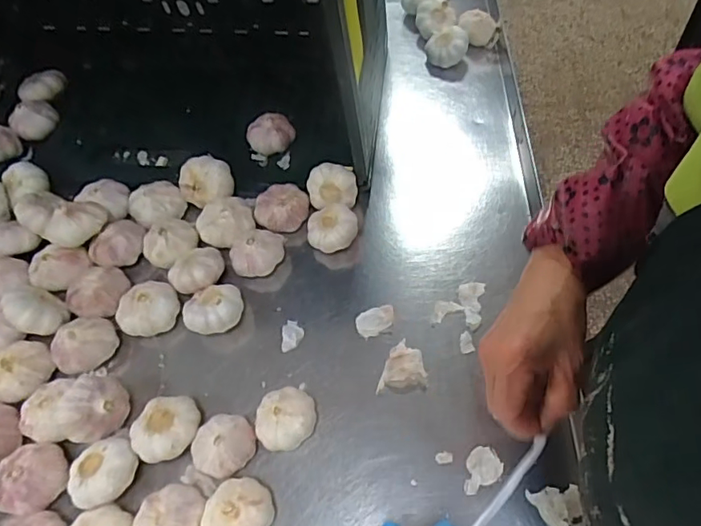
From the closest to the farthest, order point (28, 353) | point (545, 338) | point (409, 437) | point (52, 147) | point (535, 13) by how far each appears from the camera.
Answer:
1. point (545, 338)
2. point (409, 437)
3. point (28, 353)
4. point (52, 147)
5. point (535, 13)

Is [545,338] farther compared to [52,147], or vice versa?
[52,147]

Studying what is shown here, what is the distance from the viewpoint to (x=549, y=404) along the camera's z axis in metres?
0.36

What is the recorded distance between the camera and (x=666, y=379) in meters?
0.23

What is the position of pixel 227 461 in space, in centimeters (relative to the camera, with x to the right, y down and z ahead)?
(-10.6, 17.6, 49.8)

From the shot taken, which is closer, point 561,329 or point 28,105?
point 561,329

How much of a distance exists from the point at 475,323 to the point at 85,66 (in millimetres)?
712

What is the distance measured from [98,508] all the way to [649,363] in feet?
1.54

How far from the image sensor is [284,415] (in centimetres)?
50.3

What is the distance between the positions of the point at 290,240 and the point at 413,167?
194 millimetres

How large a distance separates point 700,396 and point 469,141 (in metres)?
0.55

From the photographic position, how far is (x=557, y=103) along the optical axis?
2.02m

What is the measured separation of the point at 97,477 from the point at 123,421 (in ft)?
0.22

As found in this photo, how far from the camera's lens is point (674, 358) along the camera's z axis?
0.756 feet

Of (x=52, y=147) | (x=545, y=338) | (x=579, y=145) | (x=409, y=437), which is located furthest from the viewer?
(x=579, y=145)

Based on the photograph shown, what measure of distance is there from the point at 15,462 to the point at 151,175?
0.35m

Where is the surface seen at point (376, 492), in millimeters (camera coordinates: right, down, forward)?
(26, 210, 490)

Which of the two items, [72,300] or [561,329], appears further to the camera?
[72,300]

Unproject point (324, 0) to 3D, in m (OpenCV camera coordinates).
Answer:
(-0.019, -0.215, 0.430)

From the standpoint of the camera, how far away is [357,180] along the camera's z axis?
644 millimetres

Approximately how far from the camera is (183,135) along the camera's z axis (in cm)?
76.5

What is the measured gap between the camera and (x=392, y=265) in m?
0.61

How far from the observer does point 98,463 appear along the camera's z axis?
0.51 meters
